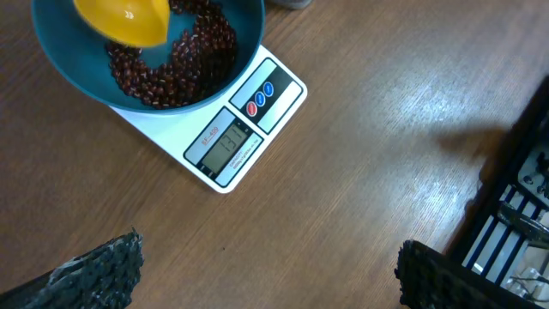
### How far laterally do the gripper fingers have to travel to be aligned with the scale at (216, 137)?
My estimate is 6.0 cm to the left.

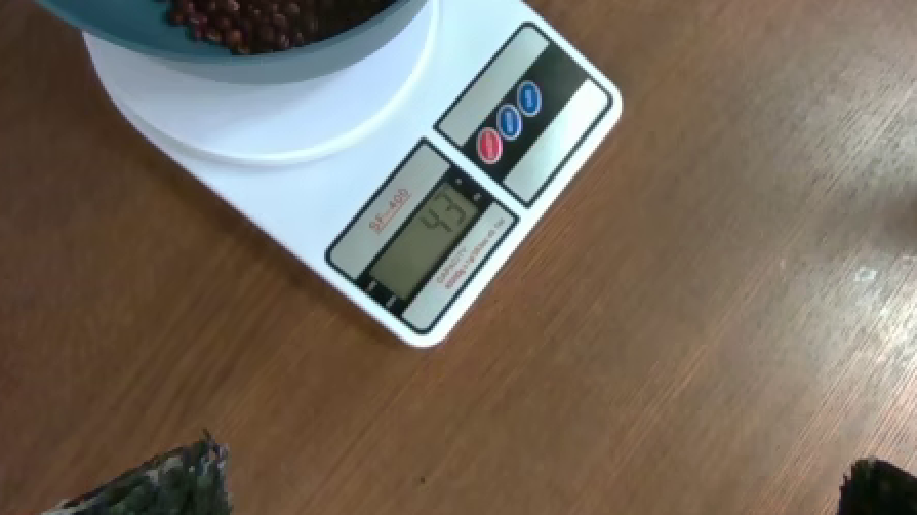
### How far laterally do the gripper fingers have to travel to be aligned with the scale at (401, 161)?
My estimate is 6.2 cm to the left.

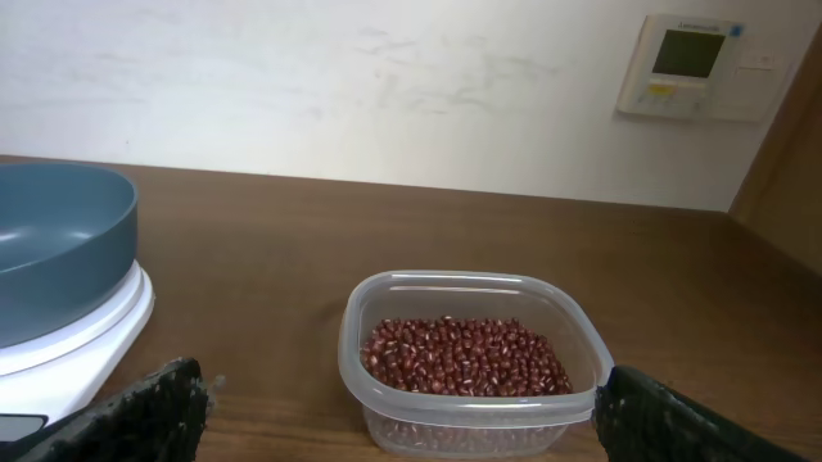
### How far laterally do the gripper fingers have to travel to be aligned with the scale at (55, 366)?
My estimate is 22.4 cm to the left.

